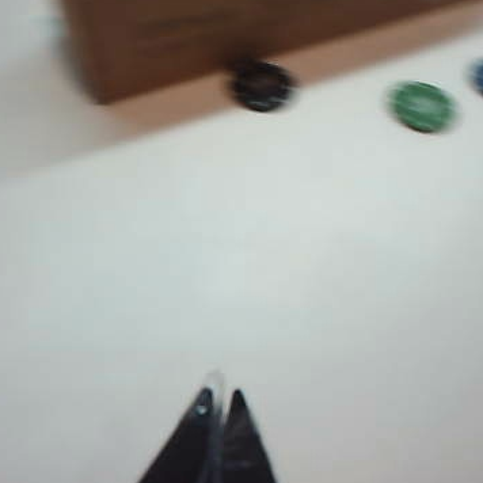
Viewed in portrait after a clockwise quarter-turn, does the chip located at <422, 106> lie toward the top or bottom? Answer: bottom
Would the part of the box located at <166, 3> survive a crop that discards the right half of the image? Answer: yes
